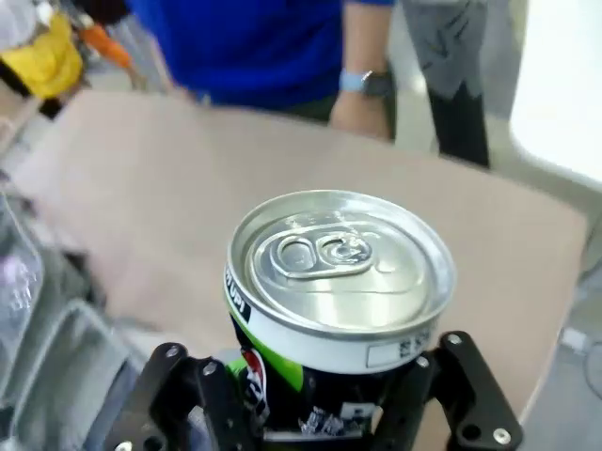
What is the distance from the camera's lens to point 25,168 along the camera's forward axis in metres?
0.719

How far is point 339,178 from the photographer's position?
0.354 m

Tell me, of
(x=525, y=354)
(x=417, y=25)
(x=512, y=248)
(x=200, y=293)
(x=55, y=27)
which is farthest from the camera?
(x=55, y=27)

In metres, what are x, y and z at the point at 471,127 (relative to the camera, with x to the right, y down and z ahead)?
(0.531, -0.327, 0.942)

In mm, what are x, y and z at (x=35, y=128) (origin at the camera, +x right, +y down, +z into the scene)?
(-1957, -763, 1881)

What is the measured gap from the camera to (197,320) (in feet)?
1.080

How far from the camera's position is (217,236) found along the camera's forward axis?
0.369 meters

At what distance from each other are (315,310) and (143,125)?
0.583m

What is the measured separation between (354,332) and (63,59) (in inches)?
101.77

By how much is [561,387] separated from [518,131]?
102.1cm

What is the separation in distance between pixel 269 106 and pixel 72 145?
1.589ft

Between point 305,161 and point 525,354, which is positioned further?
point 305,161

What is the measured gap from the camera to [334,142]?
0.382 meters

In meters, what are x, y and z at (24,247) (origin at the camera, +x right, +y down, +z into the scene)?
(-0.499, 0.028, 0.472)

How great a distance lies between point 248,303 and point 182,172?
0.388 metres

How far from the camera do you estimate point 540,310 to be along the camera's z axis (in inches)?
9.05

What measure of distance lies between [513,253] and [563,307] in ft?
0.224

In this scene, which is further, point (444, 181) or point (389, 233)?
point (444, 181)

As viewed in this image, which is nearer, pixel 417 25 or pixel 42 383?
pixel 42 383

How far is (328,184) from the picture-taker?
1.165 ft

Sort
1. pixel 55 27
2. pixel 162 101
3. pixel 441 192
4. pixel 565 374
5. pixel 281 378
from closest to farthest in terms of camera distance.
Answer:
pixel 281 378
pixel 441 192
pixel 162 101
pixel 565 374
pixel 55 27

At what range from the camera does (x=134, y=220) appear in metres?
0.432

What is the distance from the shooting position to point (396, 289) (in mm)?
99
